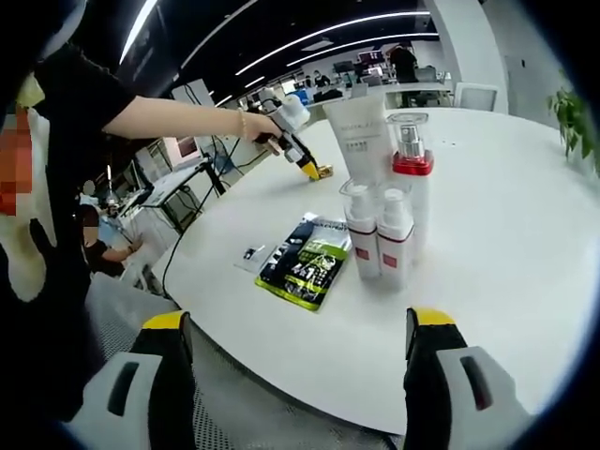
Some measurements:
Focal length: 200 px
The spot at x=382, y=76 is at a depth of 331.2 cm.
Relative to the camera, the upright bottles @ x=384, y=211 sits at a depth of 14.4 cm.
The spot at x=389, y=73 lies at roughly 321.9 cm from the camera.
The camera sees the spot at x=325, y=57 at a depth of 388.0 cm.
The spot at x=263, y=194 is at a depth of 52.6 cm.
From the lens, the spot at x=280, y=121 is about 38.8 cm away.
